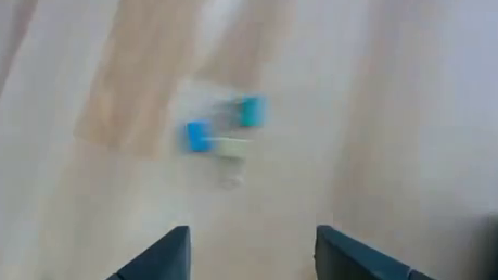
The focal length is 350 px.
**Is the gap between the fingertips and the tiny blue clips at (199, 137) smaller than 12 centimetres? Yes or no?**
yes

